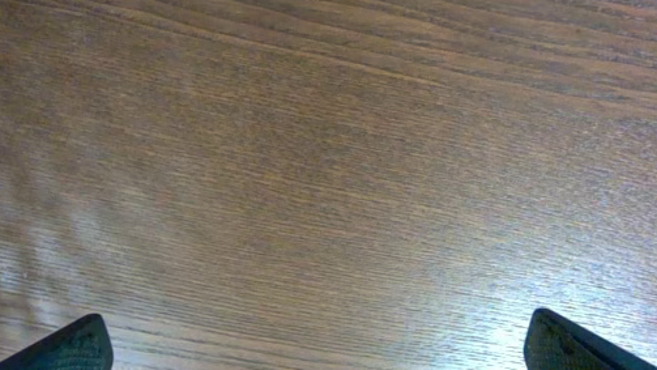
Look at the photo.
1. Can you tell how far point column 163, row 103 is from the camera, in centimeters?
About 18.5 centimeters.
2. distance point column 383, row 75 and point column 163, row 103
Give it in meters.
approx 0.096 meters
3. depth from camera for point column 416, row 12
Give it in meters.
Its depth is about 0.168 meters.
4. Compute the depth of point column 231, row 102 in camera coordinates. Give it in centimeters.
That's 18.3 centimeters.
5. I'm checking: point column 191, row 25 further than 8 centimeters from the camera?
yes
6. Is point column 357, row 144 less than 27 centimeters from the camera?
yes
